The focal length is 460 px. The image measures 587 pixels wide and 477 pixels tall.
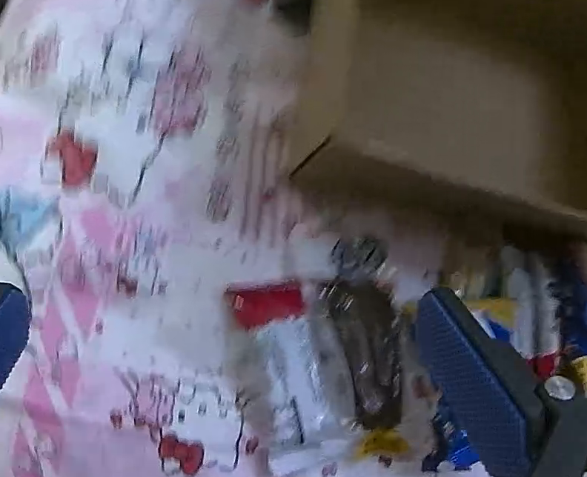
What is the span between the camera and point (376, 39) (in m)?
0.324

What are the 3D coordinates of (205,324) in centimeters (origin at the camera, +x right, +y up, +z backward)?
(-4.7, -4.9, -24.8)

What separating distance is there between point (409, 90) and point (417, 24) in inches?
2.52

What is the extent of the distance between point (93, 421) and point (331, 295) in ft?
0.502

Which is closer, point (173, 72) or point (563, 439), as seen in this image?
point (563, 439)

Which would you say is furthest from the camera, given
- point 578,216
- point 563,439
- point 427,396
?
point 427,396

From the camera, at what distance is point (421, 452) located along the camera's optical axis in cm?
25.5

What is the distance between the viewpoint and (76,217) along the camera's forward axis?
0.793ft

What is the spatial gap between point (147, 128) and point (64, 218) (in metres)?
0.079

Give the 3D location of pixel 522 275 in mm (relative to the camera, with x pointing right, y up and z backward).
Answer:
(168, -33, -306)

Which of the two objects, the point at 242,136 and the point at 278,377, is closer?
the point at 278,377

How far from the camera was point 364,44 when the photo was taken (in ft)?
1.053

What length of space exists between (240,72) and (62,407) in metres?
0.250

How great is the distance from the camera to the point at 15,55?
277mm

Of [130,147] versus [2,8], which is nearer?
[130,147]

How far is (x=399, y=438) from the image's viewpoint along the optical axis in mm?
255

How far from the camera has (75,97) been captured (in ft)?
0.880

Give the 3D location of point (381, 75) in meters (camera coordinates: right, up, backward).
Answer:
(0.068, 0.118, -0.321)

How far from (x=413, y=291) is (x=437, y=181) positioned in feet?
0.315

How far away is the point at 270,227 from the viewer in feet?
0.912

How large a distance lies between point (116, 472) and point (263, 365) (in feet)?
0.328

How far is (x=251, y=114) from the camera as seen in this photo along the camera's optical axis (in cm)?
30.0

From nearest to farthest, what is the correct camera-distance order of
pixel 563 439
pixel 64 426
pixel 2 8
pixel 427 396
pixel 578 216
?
pixel 563 439 < pixel 64 426 < pixel 578 216 < pixel 427 396 < pixel 2 8
